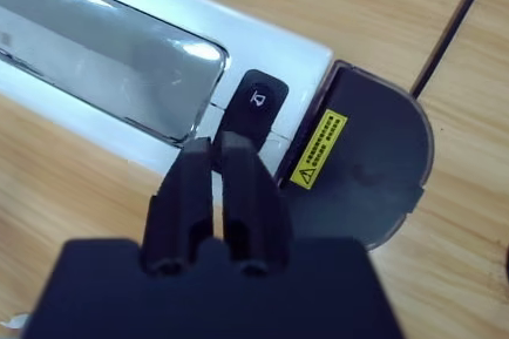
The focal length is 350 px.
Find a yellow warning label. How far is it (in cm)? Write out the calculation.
Pixel: (320, 149)
Edge pixels: (299, 185), (337, 113)
Size in the image = sqrt((337 - 299)^2 + (185 - 113)^2) = 81 px
Actual size: about 4.6 cm
Distance = focal length * actual size / size in the image = 350 * 4.6 / 81 = 19.9 cm
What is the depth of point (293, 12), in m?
0.36
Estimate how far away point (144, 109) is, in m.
0.16
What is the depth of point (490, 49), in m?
0.32
